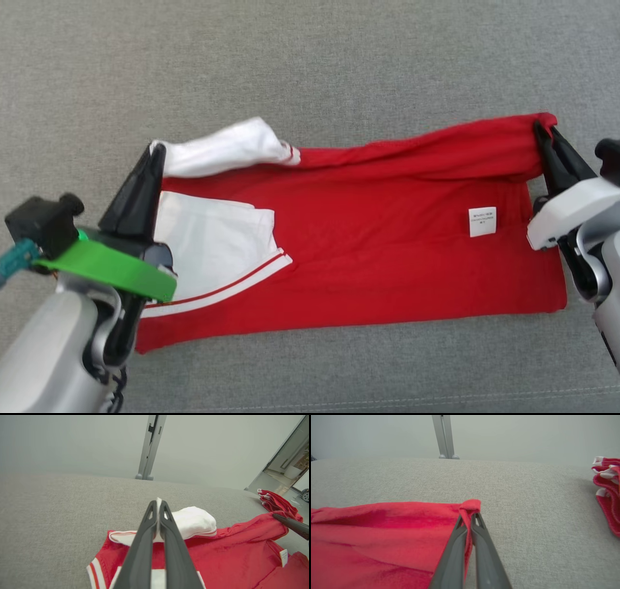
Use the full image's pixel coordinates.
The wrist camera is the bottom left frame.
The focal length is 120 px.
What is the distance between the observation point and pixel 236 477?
3.082ft

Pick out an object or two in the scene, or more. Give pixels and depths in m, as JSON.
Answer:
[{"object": "grey metal post", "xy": [149, 446], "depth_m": 0.610}]

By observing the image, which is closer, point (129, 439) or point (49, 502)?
point (49, 502)

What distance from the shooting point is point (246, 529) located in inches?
10.30

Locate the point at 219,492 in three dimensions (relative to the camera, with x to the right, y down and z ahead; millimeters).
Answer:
(250, -19, 453)

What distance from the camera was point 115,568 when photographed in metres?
0.151

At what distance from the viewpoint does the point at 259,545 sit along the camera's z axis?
0.821ft

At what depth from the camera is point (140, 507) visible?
0.262 meters

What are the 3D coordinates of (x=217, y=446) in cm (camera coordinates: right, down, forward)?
(38.3, -31.6, 71.1)

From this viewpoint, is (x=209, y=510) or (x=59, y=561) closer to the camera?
(x=59, y=561)

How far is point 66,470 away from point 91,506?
19.03 inches

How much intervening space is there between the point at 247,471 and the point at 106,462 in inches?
41.36

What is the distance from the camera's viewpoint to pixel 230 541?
9.26 inches

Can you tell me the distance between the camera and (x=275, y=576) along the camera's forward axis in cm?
20.7

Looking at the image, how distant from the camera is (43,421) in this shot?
42.7 cm

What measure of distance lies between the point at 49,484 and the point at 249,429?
100.6 cm

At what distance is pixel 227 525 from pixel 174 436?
0.507 metres

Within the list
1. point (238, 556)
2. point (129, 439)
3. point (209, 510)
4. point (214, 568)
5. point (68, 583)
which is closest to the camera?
point (68, 583)
